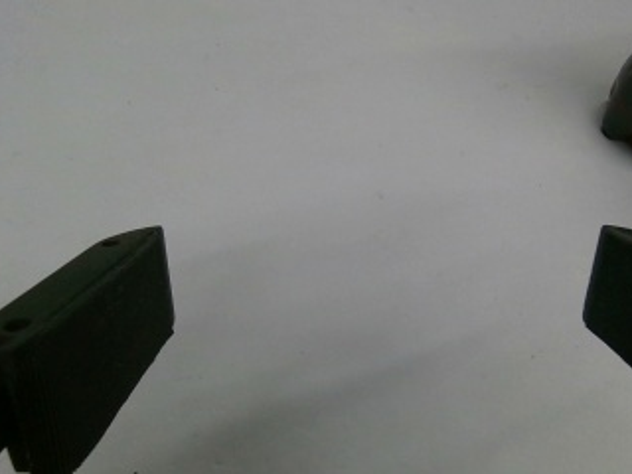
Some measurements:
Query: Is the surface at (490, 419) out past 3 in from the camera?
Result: Yes
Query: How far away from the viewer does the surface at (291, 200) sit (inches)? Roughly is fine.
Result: Approximately 6 in.
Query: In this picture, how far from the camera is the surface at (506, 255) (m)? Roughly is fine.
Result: Roughly 0.16 m from the viewpoint.
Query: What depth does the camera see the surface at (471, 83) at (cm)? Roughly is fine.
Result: Roughly 21 cm.
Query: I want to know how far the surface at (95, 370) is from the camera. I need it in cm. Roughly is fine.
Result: Estimated at 7 cm.
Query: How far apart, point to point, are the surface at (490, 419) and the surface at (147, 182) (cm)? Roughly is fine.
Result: approx 14 cm
